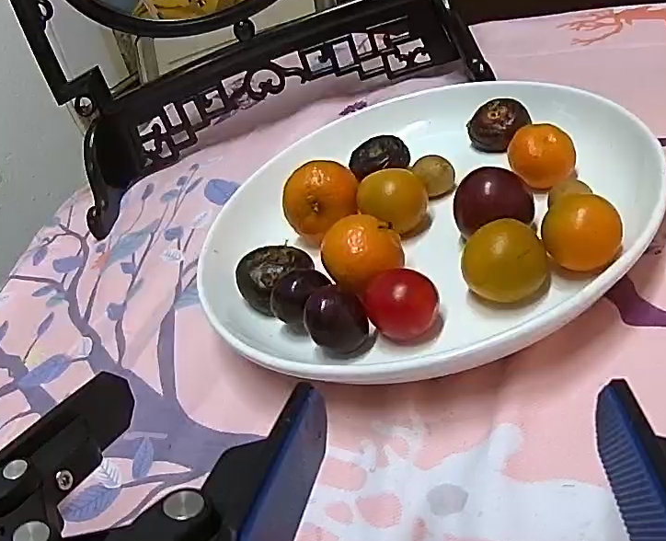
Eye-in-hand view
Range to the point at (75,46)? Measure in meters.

1.346m.

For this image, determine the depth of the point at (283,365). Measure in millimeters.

224mm.

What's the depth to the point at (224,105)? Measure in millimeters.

521mm.

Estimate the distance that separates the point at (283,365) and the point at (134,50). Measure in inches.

59.5in.

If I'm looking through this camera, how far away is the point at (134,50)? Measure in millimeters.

1465mm.

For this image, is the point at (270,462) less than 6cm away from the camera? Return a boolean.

False

